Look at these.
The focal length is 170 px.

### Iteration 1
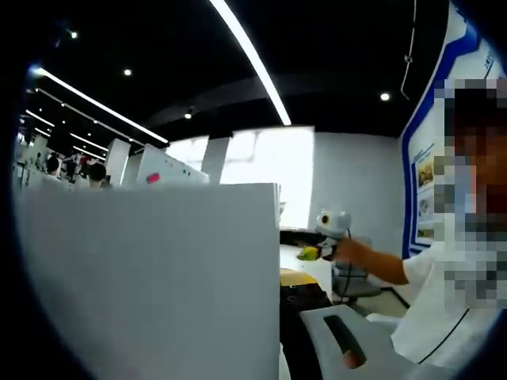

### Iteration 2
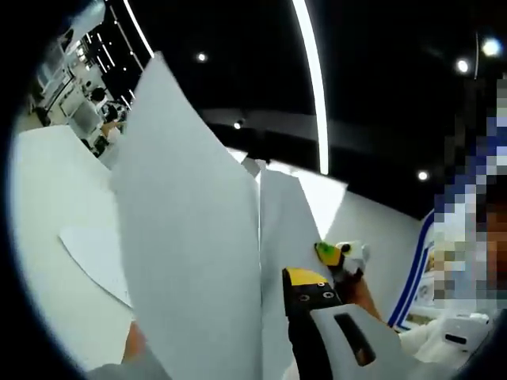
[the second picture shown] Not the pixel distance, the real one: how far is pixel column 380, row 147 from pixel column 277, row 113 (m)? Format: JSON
{"answer_m": 1.71}
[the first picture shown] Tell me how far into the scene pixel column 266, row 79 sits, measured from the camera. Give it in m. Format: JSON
{"answer_m": 1.69}
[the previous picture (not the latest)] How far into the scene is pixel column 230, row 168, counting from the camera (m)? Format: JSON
{"answer_m": 3.23}
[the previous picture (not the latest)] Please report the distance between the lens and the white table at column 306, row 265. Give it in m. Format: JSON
{"answer_m": 0.89}
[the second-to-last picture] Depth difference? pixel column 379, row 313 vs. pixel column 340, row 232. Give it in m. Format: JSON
{"answer_m": 0.73}
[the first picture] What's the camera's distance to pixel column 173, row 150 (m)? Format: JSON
{"answer_m": 4.10}
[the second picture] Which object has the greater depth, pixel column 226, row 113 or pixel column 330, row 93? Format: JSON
{"answer": "pixel column 226, row 113"}
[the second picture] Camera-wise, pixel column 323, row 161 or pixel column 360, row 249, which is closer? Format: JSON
{"answer": "pixel column 360, row 249"}
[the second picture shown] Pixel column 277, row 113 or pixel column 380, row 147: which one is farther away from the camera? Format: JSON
{"answer": "pixel column 277, row 113"}
